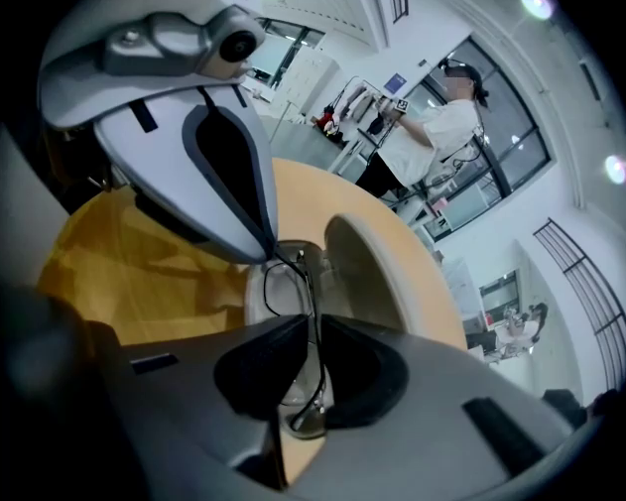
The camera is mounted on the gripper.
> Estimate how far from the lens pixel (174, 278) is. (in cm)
10.7
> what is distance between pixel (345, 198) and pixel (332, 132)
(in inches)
148.6
